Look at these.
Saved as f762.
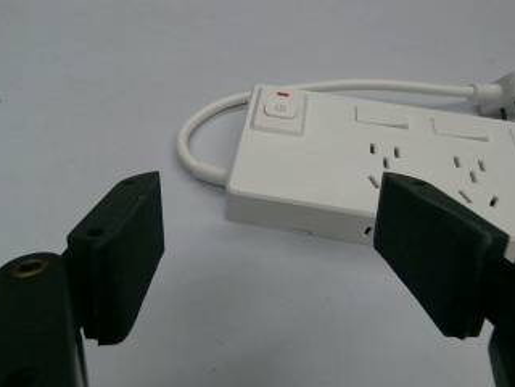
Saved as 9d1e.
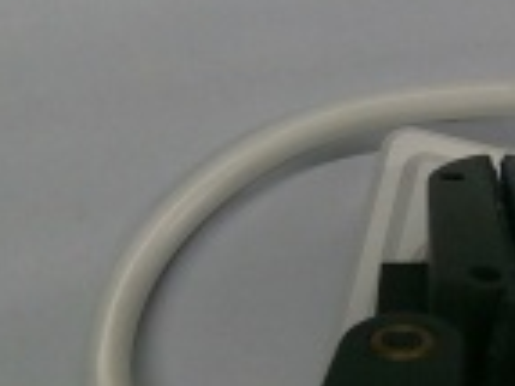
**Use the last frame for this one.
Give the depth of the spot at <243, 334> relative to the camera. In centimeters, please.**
14.0 cm

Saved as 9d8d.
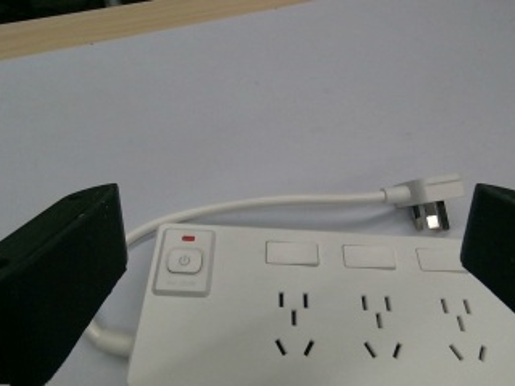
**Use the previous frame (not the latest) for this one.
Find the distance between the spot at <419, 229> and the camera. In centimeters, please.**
9.9 cm

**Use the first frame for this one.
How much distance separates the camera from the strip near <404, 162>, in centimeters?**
18.3 cm

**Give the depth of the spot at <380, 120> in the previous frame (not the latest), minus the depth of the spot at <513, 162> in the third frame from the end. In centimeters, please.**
-4.4 cm

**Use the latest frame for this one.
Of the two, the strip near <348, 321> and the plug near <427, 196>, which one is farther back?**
The plug

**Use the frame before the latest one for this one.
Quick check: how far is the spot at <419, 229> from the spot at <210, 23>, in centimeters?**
7.9 cm

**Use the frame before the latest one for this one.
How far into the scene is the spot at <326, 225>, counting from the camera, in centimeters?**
14.4 cm

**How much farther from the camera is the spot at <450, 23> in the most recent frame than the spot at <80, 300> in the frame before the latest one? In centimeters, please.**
26.3 cm

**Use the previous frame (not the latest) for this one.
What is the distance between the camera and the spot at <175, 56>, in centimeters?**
16.0 cm

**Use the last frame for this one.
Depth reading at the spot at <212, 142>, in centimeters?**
27.6 cm

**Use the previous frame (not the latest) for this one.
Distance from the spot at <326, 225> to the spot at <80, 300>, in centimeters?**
4.4 cm

